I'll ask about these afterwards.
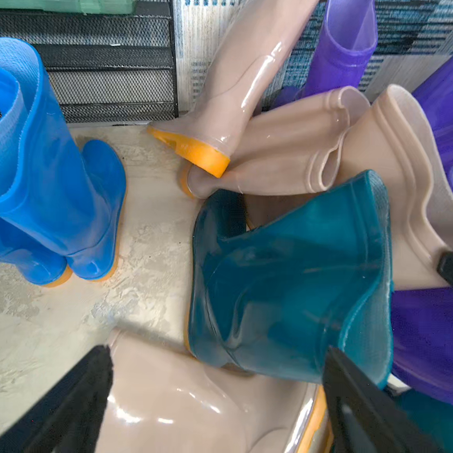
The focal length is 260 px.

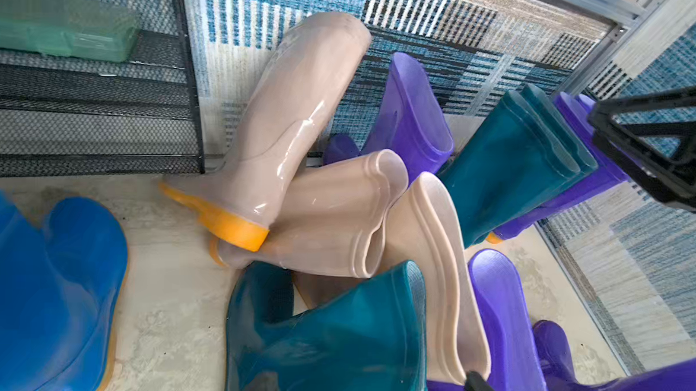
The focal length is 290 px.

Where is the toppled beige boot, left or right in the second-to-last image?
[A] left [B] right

B

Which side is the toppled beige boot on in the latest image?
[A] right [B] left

B

